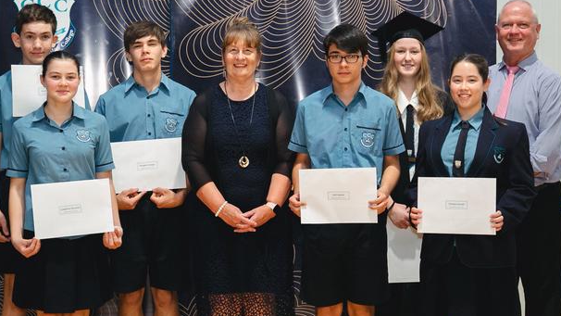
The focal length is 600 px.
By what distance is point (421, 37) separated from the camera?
366 cm

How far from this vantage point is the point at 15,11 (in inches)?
163

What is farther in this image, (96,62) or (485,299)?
(96,62)

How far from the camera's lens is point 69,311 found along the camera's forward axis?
3031 millimetres

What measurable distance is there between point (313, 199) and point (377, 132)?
49cm

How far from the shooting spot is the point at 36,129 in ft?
10.0

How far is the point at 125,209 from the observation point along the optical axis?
339cm

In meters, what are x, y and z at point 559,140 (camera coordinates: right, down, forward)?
(1.62, -0.10, 3.48)

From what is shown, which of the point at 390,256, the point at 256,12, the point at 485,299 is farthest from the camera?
the point at 256,12

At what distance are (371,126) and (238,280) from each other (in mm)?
1080

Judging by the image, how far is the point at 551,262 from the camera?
3.58 meters

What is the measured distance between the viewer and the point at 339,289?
10.1ft

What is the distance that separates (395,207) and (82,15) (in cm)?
254

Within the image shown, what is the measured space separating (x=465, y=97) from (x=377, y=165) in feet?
1.83

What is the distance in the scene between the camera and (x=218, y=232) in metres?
3.20

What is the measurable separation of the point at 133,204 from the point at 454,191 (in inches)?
67.9

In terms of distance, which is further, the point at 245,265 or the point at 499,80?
the point at 499,80

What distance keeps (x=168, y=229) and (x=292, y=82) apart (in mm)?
1434

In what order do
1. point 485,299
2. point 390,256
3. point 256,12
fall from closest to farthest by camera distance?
1. point 485,299
2. point 390,256
3. point 256,12

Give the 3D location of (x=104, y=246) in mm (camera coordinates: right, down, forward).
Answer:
(-957, 482, 3250)

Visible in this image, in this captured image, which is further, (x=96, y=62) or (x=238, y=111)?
(x=96, y=62)

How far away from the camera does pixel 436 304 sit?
9.75 ft

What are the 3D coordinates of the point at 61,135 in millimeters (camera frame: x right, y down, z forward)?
(-1117, -113, 3056)
